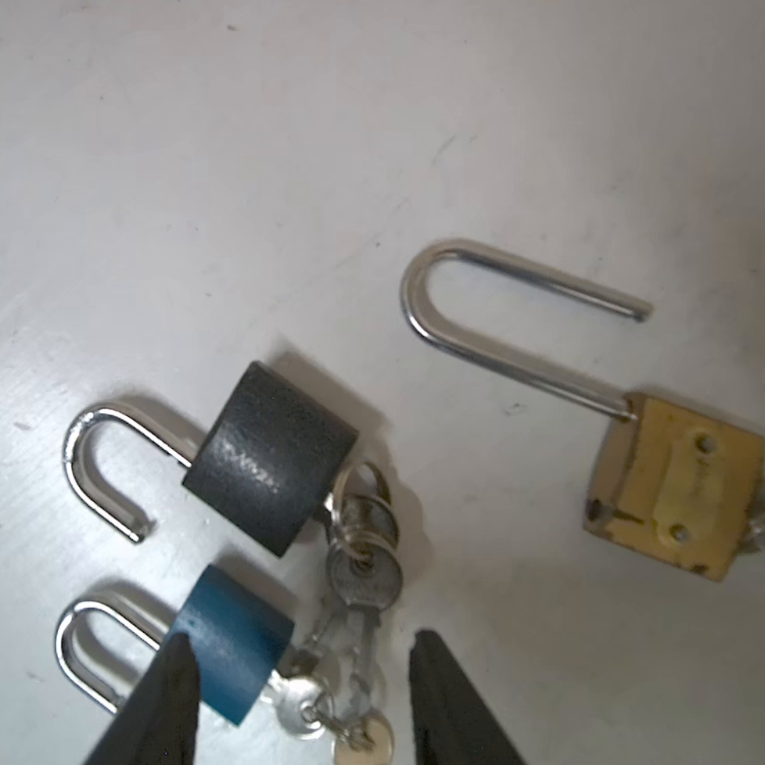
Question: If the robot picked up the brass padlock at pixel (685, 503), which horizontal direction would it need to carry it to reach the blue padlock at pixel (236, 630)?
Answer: Left

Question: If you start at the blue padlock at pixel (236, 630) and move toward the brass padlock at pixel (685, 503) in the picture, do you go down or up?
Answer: Up

